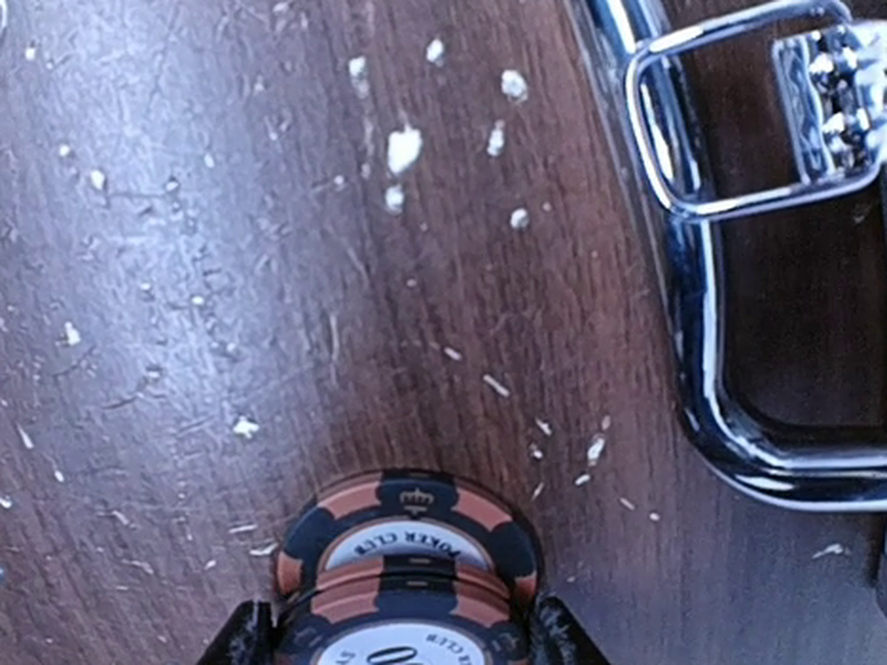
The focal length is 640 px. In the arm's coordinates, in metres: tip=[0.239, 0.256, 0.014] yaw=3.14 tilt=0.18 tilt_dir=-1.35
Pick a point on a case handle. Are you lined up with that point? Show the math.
Case handle: at (687, 215)
Where the gripper would land: (402, 631)
Gap right in the image ≈ 0.032 m
Gap up in the image ≈ 0.067 m
Image right, in the arm's axes = (cos(yaw), sin(yaw)) = (cos(3.14), sin(3.14)) = (-1.000, 0.002)
Image up, in the arm's axes = (-sin(yaw), cos(yaw)) = (-0.002, -1.000)
Move = gap right × image right + gap up × image up = 0.032 × (-1.000, 0.002) + 0.067 × (-0.002, -1.000) = (-0.032, -0.067) m
Target = tip + move = (0.239, 0.256) + (-0.032, -0.067) = (0.207, 0.189) m
Distance to move = √((-0.032)² + (-0.067)²) = 0.074 m
Lined up (within 0.02 m)? 0.074 ≥ 0.02, so no
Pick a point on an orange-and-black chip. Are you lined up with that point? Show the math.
Orange-and-black chip: at (402, 652)
Where the gripper would land: (402, 631)
Gap right in the image ≈ 0.001 m
Gap up in the image ≈ 0.011 m, ignoring height (the point only appears below the landing spot because of the viewpoint)
Image right, in the arm's axes = (cos(yaw), sin(yaw)) = (cos(3.14), sin(3.14)) = (-1.000, 0.002)
Image up, in the arm's axes = (-sin(yaw), cos(yaw)) = (-0.002, -1.000)
Move = gap right × image right + gap up × image up = 0.001 × (-1.000, 0.002) + 0.011 × (-0.002, -1.000) = (-0.001, -0.011) m
Target = tip + move = (0.239, 0.256) + (-0.001, -0.011) = (0.238, 0.245) m
Distance to move = √((-0.001)² + (-0.011)²) = 0.011 m
Lined up (within 0.02 m)? 0.011 < 0.02, so yes
